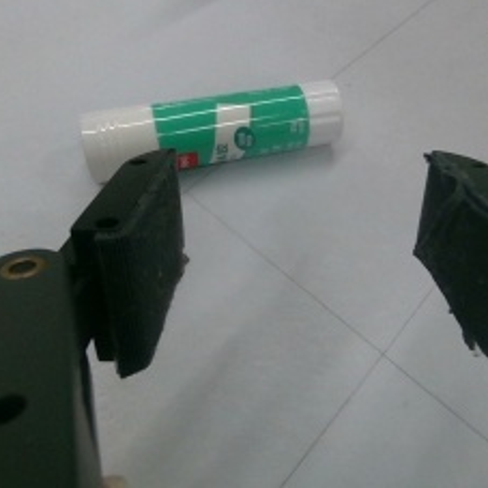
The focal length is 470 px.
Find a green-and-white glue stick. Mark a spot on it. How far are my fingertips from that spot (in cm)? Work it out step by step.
Where the fingertips would meet: at (291, 209), depth ~ 10.8 cm
Green-and-white glue stick: at (213, 127), depth ~ 16.9 cm
Ahead = object depth - fingertip depth = 16.9 - 10.8 = 6.1 cm
Right of the fingertips ~ -2.5 cm
Down from the fingertips ~ -3.2 cm
Distance = sqrt(ahead**2 + right**2 + down**2) = sqrt(6.1**2 + (-2.5)**2 + (-3.2)**2) = 7.3 cm
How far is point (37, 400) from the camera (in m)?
0.055
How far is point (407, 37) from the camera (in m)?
0.238
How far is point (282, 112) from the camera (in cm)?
17.3
